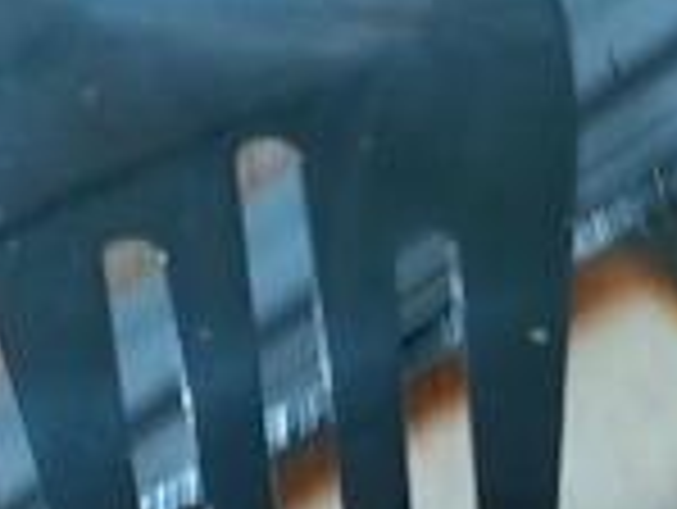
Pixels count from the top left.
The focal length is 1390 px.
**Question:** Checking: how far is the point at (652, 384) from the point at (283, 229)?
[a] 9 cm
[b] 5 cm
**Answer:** [a] 9 cm

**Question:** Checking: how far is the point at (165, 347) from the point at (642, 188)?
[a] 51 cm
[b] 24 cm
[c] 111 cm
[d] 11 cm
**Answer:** [d] 11 cm

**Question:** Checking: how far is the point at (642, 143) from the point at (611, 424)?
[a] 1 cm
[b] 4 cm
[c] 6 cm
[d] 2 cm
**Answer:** [c] 6 cm

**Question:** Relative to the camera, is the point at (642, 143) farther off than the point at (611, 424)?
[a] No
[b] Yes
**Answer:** [b] Yes

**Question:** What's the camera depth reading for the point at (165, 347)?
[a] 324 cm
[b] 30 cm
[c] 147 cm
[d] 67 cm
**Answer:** [b] 30 cm

